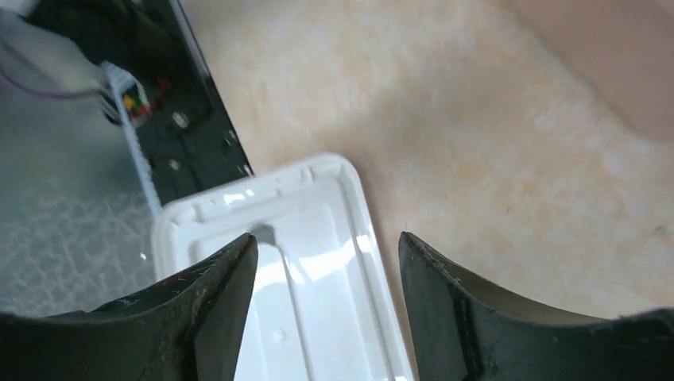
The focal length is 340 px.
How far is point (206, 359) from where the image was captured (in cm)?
8.9

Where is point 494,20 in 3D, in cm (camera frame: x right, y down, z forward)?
(13.6, -14.9, 29.3)

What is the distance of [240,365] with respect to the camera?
31.7 cm

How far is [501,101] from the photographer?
0.283 metres

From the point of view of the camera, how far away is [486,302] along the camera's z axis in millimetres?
78

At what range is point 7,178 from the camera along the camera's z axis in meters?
0.471

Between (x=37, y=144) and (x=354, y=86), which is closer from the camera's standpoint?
(x=354, y=86)

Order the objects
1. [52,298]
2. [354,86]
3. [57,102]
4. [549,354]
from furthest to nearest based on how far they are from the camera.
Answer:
[57,102], [52,298], [354,86], [549,354]

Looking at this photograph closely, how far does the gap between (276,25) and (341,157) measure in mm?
168

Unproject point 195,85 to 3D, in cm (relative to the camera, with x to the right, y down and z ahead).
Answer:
(-16.0, -12.1, 38.4)

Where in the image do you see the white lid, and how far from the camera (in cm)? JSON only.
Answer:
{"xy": [263, 206], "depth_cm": 33.7}

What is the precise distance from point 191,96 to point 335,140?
18.0 centimetres

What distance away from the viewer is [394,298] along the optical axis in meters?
0.288

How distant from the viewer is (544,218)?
262 mm

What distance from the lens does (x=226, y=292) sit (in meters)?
0.106

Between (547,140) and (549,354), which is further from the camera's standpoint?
(547,140)

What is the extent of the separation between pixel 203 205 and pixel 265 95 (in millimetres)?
131

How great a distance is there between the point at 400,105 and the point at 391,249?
0.425 feet
